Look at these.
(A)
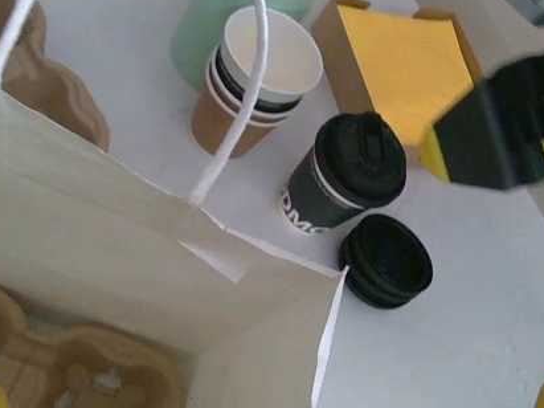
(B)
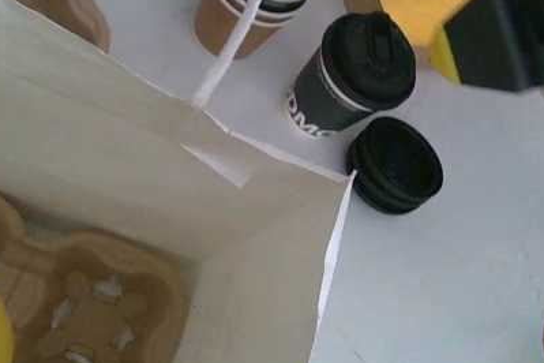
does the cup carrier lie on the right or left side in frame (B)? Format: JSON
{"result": "left"}
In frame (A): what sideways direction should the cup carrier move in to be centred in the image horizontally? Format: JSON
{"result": "right"}
